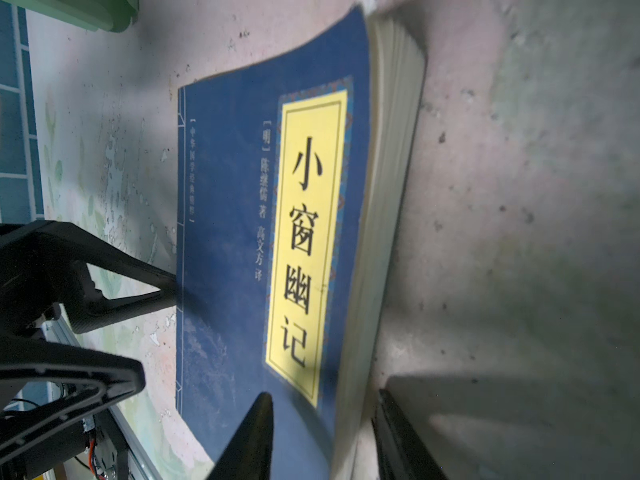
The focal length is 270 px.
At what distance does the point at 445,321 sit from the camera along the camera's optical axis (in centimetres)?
8.0

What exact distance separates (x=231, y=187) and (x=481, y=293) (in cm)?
10.3

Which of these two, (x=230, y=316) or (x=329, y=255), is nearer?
(x=329, y=255)

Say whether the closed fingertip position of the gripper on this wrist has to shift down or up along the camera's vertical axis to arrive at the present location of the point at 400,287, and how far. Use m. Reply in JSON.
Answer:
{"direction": "up", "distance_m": 0.040}

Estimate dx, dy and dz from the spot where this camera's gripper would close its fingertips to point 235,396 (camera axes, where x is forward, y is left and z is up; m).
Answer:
(0.037, 0.040, -0.017)

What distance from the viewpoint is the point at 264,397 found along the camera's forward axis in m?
0.089

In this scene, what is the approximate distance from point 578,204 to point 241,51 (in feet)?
0.441

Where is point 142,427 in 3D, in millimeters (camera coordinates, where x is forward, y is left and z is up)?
(246, 166, -164)

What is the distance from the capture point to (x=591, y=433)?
62mm

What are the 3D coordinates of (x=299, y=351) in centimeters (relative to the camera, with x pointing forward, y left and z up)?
(9.8, 0.7, -3.8)

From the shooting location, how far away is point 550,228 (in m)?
0.065

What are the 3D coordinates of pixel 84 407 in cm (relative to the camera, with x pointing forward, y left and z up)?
(10.4, 9.3, -6.2)

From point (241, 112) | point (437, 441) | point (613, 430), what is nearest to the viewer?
point (613, 430)

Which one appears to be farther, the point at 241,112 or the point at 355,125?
the point at 241,112

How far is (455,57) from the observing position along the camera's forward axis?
7.5cm

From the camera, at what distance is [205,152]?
0.136m

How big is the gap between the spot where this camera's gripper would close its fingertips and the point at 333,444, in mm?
13

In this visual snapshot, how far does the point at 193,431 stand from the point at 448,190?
0.625 feet

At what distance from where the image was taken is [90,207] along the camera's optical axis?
28.6cm

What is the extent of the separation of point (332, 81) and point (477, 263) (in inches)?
2.57

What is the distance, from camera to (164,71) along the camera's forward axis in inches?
6.68

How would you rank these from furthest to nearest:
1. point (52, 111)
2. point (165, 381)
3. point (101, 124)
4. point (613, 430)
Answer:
1. point (52, 111)
2. point (101, 124)
3. point (165, 381)
4. point (613, 430)

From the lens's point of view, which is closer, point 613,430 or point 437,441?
point 613,430

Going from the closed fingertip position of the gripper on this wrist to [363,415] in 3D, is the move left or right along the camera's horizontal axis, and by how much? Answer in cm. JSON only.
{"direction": "right", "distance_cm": 1.7}

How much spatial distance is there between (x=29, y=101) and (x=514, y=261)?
0.676 m

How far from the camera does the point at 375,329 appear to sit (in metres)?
0.092
